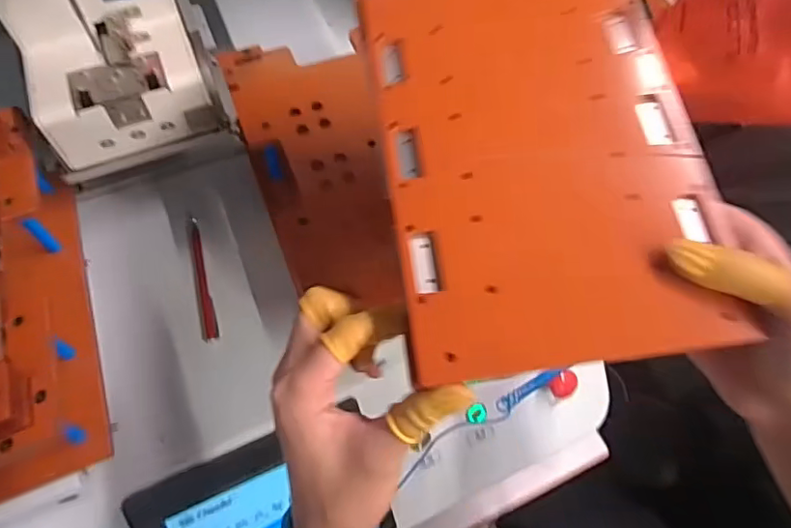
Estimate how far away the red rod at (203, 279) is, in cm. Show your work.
Edges: (191, 218), (212, 341)
Real span ~ 12.2 cm
Span in the image = sqrt((212 - 191)**2 + (341 - 218)**2) = 125 px
Focal length ~ 540 px
Distance from the camera = focal length * real span / span in the image = 540 * 12.2 / 125 = 52.7 cm
